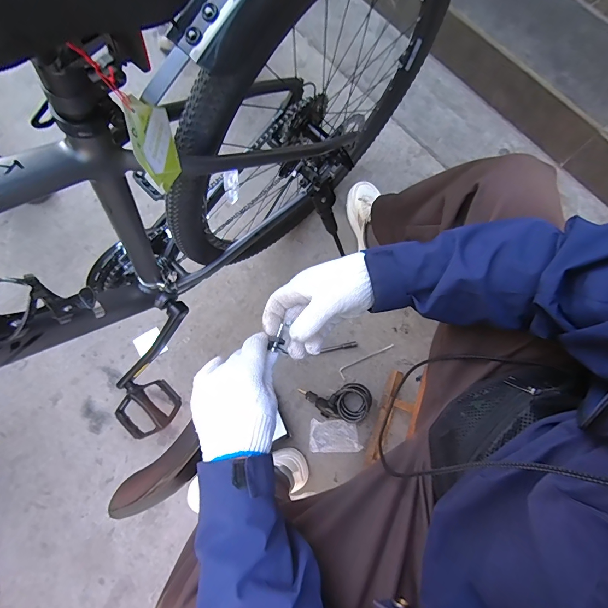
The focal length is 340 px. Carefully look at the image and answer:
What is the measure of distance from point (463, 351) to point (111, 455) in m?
0.85

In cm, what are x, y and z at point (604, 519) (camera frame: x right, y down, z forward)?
(19.0, 13.6, 21.3)

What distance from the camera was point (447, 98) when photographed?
1.06 m

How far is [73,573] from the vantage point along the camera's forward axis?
2.613 feet

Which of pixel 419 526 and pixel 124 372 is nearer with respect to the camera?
pixel 419 526

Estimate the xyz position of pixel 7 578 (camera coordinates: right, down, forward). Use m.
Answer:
(-0.702, 0.650, 0.799)

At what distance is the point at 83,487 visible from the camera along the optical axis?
82.6cm

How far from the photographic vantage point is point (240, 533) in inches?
11.80

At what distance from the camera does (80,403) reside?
2.863ft

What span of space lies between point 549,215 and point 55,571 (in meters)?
1.22

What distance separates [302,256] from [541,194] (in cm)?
62.0

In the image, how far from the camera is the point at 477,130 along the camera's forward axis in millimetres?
1023

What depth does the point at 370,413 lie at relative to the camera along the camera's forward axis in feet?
2.83

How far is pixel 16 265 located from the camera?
964 mm

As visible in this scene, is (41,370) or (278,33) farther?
(41,370)

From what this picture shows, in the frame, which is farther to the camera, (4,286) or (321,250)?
(321,250)

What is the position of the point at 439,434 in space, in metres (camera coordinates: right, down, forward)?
(0.166, 0.161, 0.414)

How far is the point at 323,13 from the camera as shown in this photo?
1.07 metres

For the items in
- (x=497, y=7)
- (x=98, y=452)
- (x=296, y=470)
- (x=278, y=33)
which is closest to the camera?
(x=278, y=33)

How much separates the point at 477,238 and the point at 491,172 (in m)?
0.11

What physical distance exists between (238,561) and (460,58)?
1300 millimetres

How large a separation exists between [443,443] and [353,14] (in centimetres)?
134.5

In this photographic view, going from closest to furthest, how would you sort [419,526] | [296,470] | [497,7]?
[419,526] < [296,470] < [497,7]
